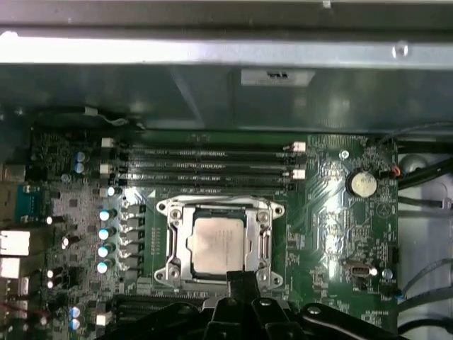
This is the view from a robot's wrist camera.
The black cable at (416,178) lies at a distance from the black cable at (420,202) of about 2 centimetres.
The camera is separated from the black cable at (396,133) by 22 centimetres.
